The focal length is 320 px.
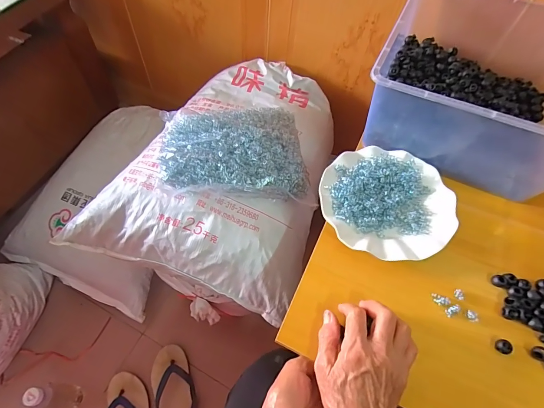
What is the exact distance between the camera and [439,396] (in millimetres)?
404

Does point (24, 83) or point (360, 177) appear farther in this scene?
point (24, 83)

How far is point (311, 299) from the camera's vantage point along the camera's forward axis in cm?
40.9

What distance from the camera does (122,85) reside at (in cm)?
111.3

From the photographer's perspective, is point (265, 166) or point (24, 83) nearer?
point (265, 166)

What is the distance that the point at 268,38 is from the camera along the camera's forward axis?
77.2cm

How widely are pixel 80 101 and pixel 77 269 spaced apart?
1.997 feet

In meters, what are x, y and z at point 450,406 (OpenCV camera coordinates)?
(0.209, 0.241, 0.401)

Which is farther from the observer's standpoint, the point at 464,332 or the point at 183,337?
the point at 183,337

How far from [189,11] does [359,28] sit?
0.43 meters

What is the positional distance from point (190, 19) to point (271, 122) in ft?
1.47

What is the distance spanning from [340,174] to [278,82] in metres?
0.36

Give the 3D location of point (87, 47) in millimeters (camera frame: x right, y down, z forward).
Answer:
(-590, -501, 962)

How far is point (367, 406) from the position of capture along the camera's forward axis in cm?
32.1

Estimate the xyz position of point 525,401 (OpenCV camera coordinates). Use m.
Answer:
(0.283, 0.223, 0.389)

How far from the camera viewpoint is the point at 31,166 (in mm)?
1003

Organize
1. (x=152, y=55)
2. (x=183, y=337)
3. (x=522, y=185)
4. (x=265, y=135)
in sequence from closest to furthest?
1. (x=522, y=185)
2. (x=265, y=135)
3. (x=183, y=337)
4. (x=152, y=55)

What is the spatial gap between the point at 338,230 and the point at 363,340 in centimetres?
14.6

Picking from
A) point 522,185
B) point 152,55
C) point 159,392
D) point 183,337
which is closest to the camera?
point 522,185

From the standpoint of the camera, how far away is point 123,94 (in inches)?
44.49

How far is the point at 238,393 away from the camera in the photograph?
1.481 ft

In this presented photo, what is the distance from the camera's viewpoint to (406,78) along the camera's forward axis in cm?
55.6

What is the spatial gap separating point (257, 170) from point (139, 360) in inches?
24.11
